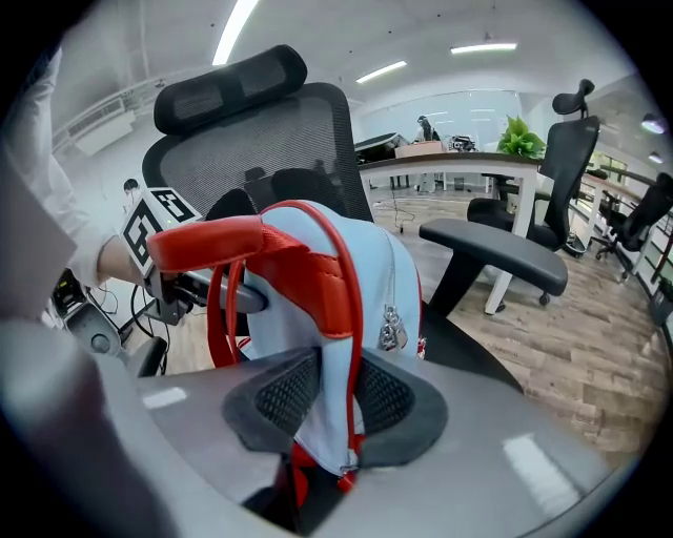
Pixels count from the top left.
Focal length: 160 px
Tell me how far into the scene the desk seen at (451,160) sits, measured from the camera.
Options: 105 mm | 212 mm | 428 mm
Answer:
428 mm
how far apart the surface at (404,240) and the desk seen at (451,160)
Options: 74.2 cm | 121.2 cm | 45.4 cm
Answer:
121.2 cm
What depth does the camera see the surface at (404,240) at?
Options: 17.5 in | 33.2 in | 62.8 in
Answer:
62.8 in
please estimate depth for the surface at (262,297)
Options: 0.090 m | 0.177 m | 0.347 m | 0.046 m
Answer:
0.177 m
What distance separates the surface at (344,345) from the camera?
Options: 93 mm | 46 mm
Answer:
93 mm
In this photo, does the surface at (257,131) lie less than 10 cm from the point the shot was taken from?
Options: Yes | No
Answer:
No
